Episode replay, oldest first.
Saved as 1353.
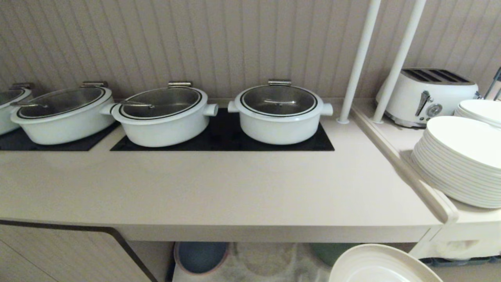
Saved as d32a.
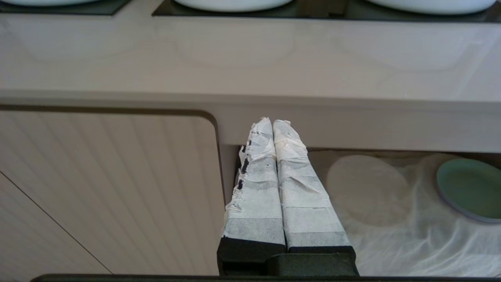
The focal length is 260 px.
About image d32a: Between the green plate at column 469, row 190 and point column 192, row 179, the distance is 758 millimetres.
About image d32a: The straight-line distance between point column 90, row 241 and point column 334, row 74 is 698 millimetres.
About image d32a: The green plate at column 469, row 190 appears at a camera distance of 696 millimetres.
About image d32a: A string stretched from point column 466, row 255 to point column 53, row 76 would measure 956 millimetres.
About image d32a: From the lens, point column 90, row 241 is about 644 millimetres away.
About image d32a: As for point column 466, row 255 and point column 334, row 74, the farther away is point column 466, row 255.
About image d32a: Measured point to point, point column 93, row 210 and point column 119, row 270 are 384 millimetres apart.
